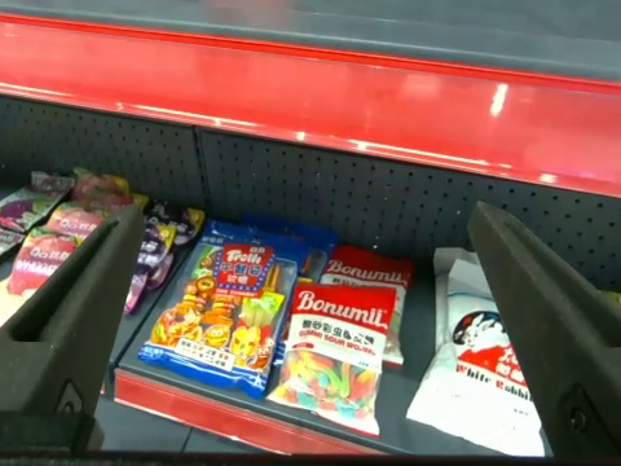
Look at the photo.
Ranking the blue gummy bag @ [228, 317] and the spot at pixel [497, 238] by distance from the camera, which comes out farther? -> the blue gummy bag @ [228, 317]
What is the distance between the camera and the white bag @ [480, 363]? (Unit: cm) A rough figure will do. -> ~50 cm
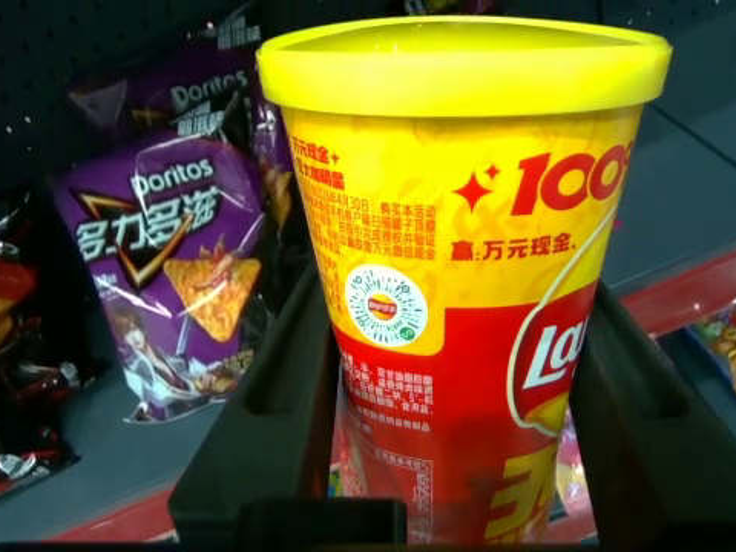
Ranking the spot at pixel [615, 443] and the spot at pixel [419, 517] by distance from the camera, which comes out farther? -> the spot at pixel [419, 517]
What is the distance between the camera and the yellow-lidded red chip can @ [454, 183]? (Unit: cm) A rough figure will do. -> ~6 cm
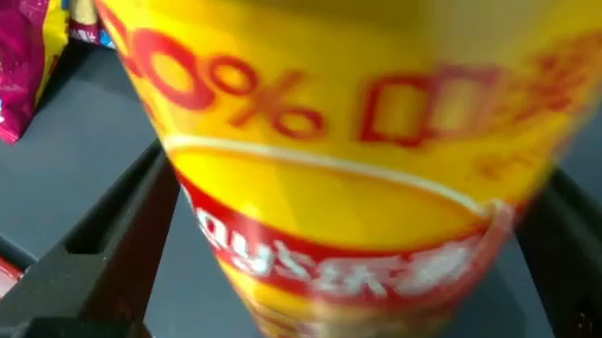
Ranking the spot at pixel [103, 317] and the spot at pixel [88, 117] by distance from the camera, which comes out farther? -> the spot at pixel [88, 117]
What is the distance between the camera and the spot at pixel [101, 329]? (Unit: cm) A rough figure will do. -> ~6 cm
